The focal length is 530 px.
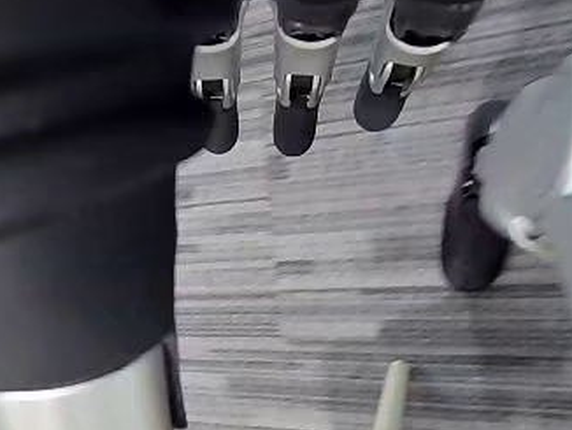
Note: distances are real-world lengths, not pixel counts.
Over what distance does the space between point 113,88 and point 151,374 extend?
3.9 cm

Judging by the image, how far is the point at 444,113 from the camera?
59.9 centimetres

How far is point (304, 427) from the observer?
67.3cm

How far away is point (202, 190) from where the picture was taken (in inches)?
26.92

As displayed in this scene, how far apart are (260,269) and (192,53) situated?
0.617 meters

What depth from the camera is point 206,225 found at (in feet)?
2.251

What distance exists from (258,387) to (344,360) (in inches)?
4.88

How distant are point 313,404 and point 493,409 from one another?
21.1 cm

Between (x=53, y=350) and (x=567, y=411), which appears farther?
(x=567, y=411)

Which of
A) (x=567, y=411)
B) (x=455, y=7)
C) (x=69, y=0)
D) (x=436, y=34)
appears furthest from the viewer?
(x=567, y=411)

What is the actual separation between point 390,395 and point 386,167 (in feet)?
0.842

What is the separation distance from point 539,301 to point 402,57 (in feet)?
1.620

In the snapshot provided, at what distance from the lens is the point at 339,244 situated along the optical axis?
64.2 cm

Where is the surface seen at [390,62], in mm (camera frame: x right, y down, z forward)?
(34, -50, 190)

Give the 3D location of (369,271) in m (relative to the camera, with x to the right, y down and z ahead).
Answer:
(0.098, 0.067, 0.635)

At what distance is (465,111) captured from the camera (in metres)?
0.594

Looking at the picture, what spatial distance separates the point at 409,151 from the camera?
0.612m

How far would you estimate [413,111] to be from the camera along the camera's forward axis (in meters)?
0.607

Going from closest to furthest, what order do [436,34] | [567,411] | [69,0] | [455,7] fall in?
[69,0] → [455,7] → [436,34] → [567,411]

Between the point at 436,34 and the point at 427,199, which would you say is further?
the point at 427,199

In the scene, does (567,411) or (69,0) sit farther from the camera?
(567,411)

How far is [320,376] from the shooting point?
0.663 metres

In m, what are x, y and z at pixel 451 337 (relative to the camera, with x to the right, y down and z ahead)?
(0.190, 0.142, 0.618)
